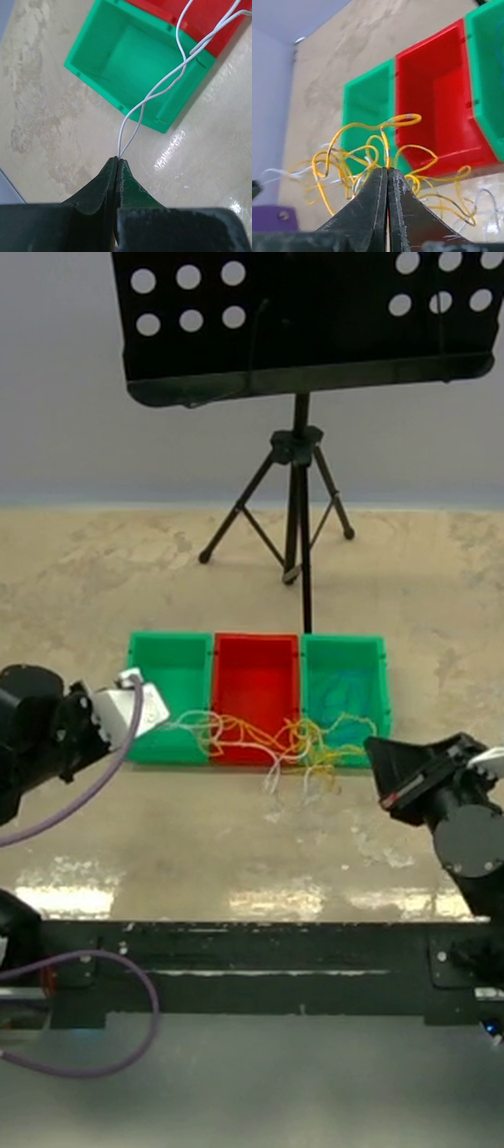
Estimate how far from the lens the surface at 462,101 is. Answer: ~481 millimetres.
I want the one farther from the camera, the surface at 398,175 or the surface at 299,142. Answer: The surface at 299,142.
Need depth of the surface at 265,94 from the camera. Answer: ~943 millimetres.
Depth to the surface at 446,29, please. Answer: ~438 millimetres.
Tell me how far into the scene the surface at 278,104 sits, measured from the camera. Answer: ~962 millimetres.
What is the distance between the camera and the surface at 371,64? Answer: ~676 millimetres.
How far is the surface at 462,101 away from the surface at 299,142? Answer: ~446 millimetres.
